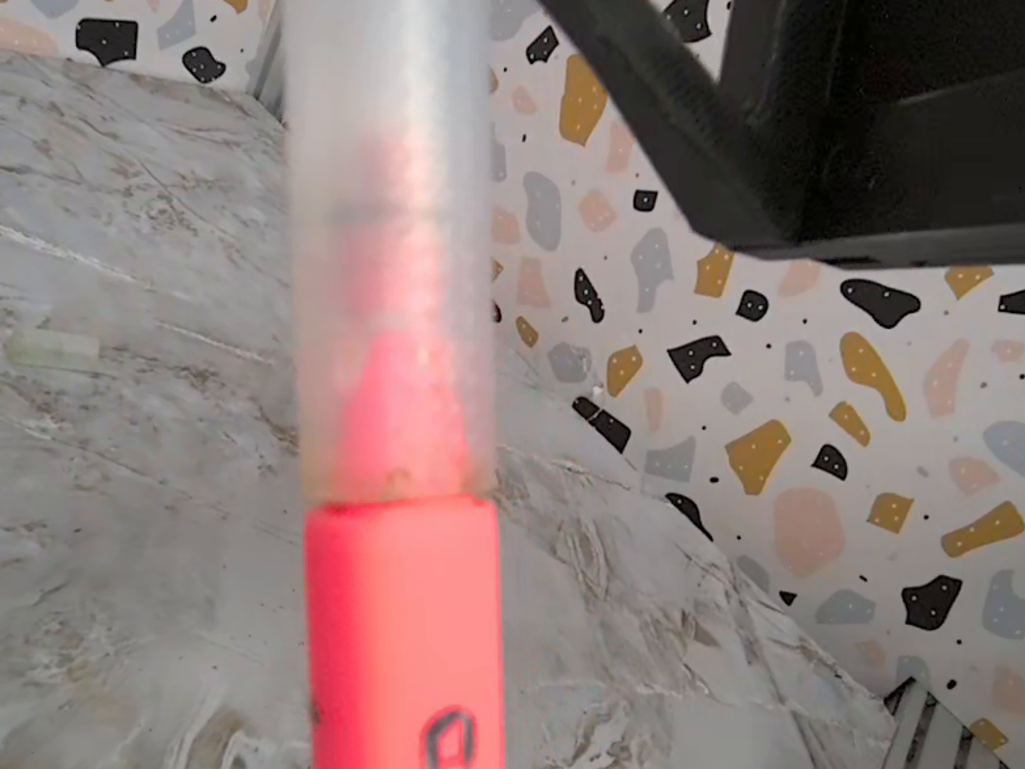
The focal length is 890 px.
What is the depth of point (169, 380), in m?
0.44
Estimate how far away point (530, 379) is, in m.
0.67
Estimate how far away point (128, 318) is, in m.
0.46
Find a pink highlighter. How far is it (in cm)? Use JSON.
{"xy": [382, 0], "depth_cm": 6.1}
